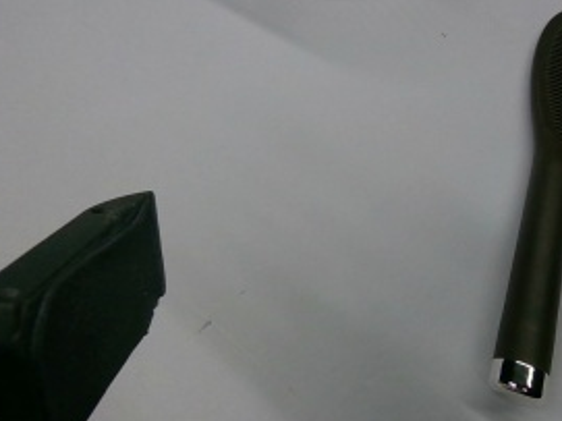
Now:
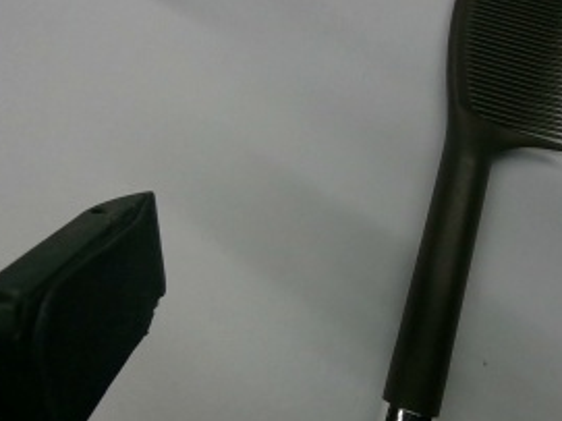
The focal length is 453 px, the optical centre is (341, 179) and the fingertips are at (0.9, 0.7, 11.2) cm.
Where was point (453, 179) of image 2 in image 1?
[545, 180]
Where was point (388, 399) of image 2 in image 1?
[501, 355]
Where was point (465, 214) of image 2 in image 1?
[560, 206]
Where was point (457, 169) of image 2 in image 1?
[548, 173]
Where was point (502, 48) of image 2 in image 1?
out of view
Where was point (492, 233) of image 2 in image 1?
out of view
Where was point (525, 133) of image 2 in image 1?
out of view
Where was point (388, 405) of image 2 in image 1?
[502, 360]
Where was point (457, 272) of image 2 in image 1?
[556, 251]
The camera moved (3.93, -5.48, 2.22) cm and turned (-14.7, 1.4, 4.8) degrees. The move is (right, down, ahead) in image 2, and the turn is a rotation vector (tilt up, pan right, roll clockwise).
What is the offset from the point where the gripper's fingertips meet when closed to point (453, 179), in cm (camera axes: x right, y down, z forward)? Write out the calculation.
In image 1: (545, 180)
Lens distortion: small
Without the rotation = (545, 180) rotated by (14.7, -1.4, -4.8) degrees = (534, 45)
Parallax in y = 45 - 179 = -134 px
Pixels from centre = 45 - 179 = -134 px
Depth = (focal length * move down - pixels from centre * move ahead) / parallax = (453 * (-5.48) - (-134) * 2.22) / (-134) = (-2482.44 - (-297.48)) / (-134) = -2184.96 / (-134) = 16.3 cm
Right of the camera = (x - centre x) * depth / focal length = (453 - 341) * 16.3 / 453 = 4.0 cm
Down from the camera = (y - centre y) * depth / focal length = (179 - 179) * 16.3 / 453 = 0.0 cm
From the fingertips = (right, down, depth) - fingertips = (4.0, 0.0, 16.3) - (0.9, 0.7, 11.2) = (3.1, -0.7, 5.1) cm
Between the fingers? no
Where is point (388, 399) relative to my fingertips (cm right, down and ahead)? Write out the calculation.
In image 1: (501, 355)
Lens distortion: small
Without the rotation = (501, 355) rotated by (14.7, -1.4, -4.8) degrees = (488, 218)
Parallax in y = 218 - 399 = -181 px
Pixels from centre = 218 - 179 = 39 px
Depth = (focal length * move down - pixels from centre * move ahead) / parallax = (453 * (-5.48) - 39 * 2.22) / (-181) = (-2482.44 - 86.58) / (-181) = -2569.02 / (-181) = 14.2 cm
Right of the camera = (x - centre x) * depth / focal length = (388 - 341) * 14.2 / 453 = 1.5 cm
Down from the camera = (y - centre y) * depth / focal length = (399 - 179) * 14.2 / 453 = 6.9 cm
From the fingertips = (right, down, depth) - fingertips = (1.5, 6.9, 14.2) - (0.9, 0.7, 11.2) = (0.6, 6.2, 3.0) cm
Between the fingers? no
